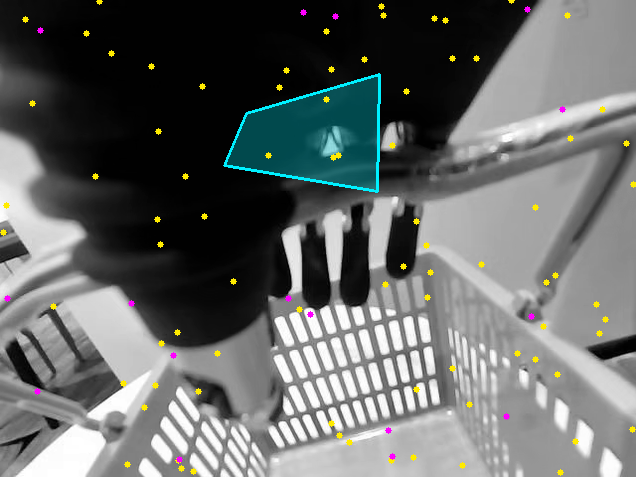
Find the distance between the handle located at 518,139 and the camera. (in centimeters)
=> 7.3 centimetres
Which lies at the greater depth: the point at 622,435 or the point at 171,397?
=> the point at 171,397
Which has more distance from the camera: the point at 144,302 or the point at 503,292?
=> the point at 503,292
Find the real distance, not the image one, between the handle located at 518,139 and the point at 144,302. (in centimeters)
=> 9.5 centimetres
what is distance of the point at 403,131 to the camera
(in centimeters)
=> 7.8 centimetres
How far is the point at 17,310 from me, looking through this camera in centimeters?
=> 8.1 centimetres
